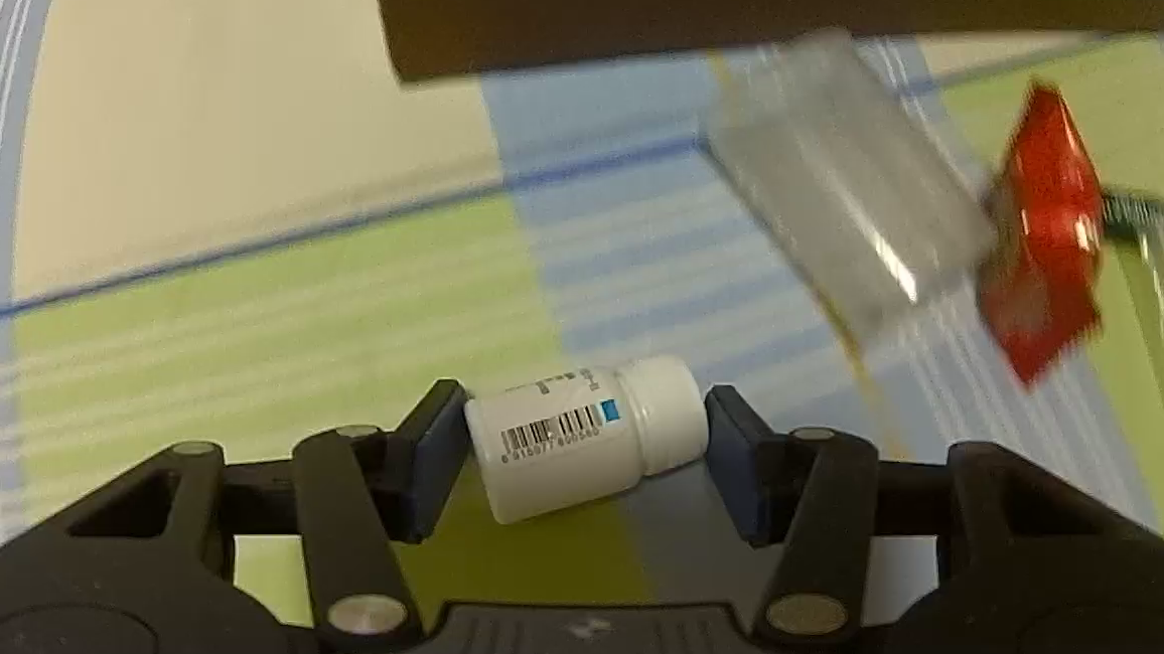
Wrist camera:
A curtain drawn across the picture starting from the right side would cover which first, the red snack packet seen at (1033,289) or the small white pill bottle seen at (580,435)? the red snack packet
Should the camera swing right or left to carry the red snack packet seen at (1033,289) away from the centre of the view? left
